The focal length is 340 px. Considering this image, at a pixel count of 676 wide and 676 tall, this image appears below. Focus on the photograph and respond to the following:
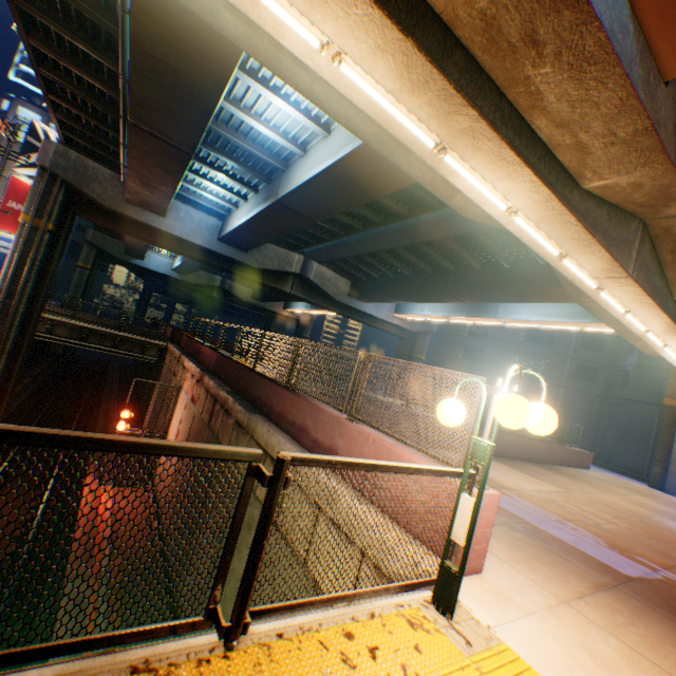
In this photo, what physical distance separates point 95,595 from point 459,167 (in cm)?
1425

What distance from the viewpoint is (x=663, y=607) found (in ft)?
14.2

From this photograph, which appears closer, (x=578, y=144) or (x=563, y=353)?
(x=578, y=144)

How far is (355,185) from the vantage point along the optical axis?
11172mm

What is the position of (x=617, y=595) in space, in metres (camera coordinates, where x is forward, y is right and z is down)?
(4.31, 3.56, 3.28)

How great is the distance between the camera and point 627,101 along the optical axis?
16.6ft

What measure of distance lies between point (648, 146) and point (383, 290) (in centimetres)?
1928

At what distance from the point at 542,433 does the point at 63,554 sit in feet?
50.6

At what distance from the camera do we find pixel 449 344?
45.0 meters

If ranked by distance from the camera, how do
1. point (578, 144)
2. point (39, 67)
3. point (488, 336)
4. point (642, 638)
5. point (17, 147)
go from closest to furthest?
point (642, 638) < point (578, 144) < point (39, 67) < point (17, 147) < point (488, 336)

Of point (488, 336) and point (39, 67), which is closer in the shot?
point (39, 67)

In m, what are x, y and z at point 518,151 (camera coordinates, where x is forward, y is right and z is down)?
(5.90, 3.14, -3.25)

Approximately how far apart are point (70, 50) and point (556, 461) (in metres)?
25.2

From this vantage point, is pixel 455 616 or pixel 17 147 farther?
pixel 17 147

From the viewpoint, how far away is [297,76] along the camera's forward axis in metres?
6.34

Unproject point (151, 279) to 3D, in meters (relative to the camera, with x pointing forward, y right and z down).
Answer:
(71.44, -39.40, -12.39)

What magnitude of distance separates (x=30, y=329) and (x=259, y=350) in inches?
693

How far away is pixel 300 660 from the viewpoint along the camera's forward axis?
213cm

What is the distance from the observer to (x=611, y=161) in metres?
6.23

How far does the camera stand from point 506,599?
3500mm

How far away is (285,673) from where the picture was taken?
6.63 ft

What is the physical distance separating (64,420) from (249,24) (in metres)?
28.3

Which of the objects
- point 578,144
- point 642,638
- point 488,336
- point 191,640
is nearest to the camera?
point 191,640
